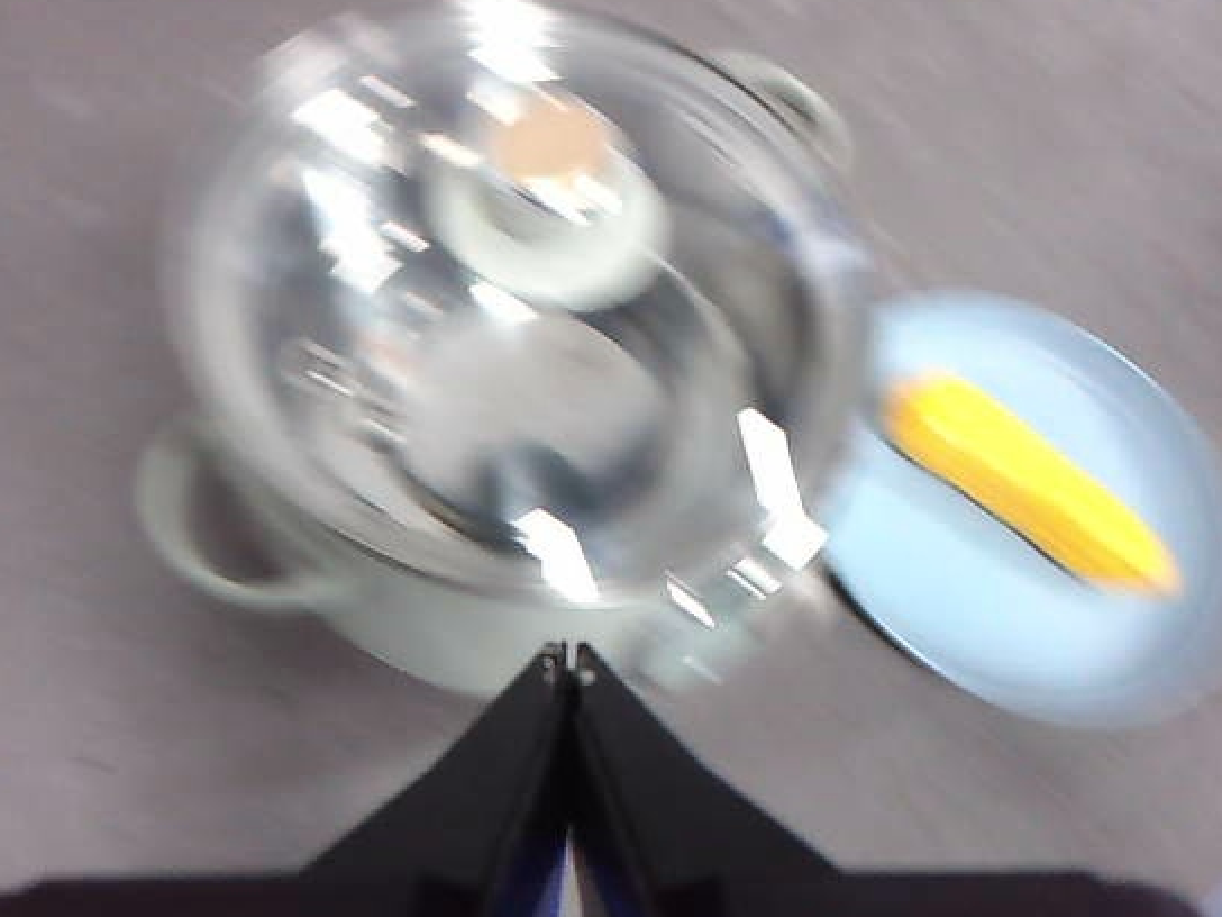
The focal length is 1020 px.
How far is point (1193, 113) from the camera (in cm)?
61.5
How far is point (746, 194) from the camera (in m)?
0.41
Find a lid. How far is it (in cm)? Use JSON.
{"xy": [513, 273], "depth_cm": 31.9}
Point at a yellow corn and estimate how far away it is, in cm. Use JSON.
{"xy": [967, 437], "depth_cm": 46.0}
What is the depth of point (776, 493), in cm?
34.1
